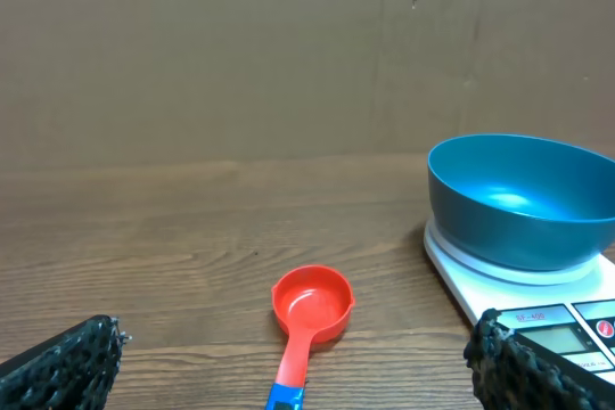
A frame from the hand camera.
Reading the photo right to left like a line of Arabic text, do you come to the white scale seen at [580, 308] after or before the photo's centre?

before

Suppose the left side of the image were blacked out. Would the blue bowl seen at [538, 201] be hidden?

no

